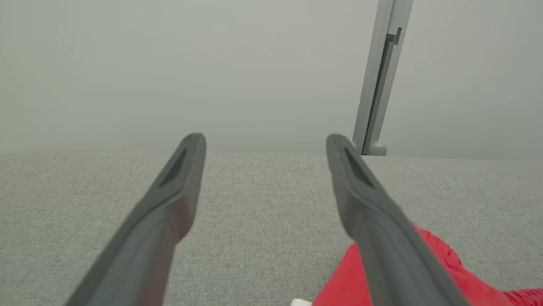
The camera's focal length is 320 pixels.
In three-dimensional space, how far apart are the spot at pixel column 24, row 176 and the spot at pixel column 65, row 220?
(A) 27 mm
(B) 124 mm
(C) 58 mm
(B) 124 mm
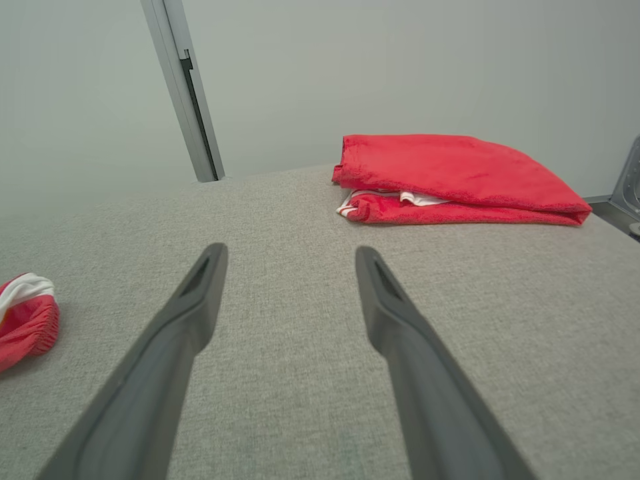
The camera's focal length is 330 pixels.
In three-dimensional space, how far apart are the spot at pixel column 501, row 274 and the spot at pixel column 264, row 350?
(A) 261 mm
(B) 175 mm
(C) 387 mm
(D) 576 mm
(B) 175 mm
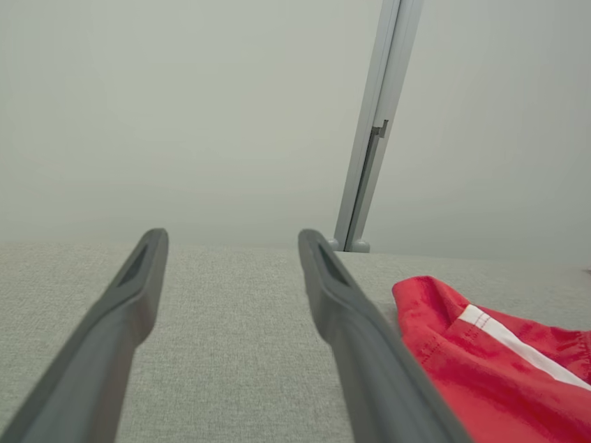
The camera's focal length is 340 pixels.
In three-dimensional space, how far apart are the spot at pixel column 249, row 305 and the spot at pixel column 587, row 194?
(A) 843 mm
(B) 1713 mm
(A) 843 mm
